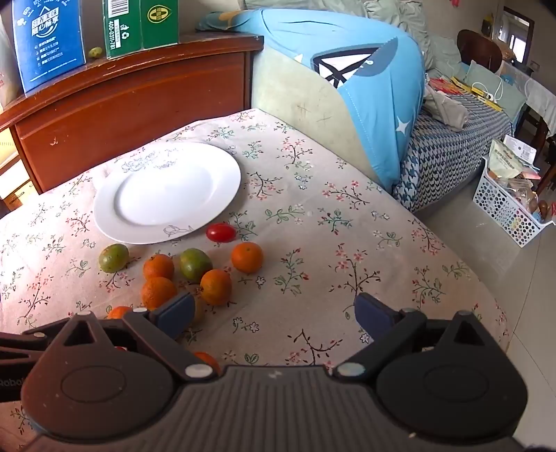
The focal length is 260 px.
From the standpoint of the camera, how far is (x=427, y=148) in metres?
0.415

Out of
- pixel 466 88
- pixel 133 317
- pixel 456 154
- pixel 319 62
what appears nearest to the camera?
pixel 133 317

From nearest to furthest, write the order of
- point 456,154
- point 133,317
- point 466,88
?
point 133,317 < point 456,154 < point 466,88

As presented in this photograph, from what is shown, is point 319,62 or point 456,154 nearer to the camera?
point 319,62

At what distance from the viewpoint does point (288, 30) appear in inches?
12.73

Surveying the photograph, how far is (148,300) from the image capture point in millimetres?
193

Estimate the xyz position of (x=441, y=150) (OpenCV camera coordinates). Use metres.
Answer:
(0.366, -0.184, 0.462)

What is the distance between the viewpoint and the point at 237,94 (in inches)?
17.98

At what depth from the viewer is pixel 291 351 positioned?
0.650 feet

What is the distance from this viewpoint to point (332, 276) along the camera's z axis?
0.243 m

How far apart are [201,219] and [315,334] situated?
0.546 ft

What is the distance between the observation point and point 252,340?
0.669 ft

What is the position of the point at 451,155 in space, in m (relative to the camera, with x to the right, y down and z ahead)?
(0.437, -0.193, 0.507)

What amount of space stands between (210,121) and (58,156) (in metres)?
0.293

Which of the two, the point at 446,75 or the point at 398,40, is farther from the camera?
the point at 446,75

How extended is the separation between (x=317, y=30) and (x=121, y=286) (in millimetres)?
414

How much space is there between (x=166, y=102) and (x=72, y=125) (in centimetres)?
17.2

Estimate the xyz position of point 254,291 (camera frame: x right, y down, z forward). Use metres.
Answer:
(-0.019, 0.054, 0.234)

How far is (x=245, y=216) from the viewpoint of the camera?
0.295 metres

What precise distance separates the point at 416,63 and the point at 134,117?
43.1cm

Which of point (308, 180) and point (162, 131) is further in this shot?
point (162, 131)

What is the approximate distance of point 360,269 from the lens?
24.8cm

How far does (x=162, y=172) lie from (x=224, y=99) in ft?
0.699
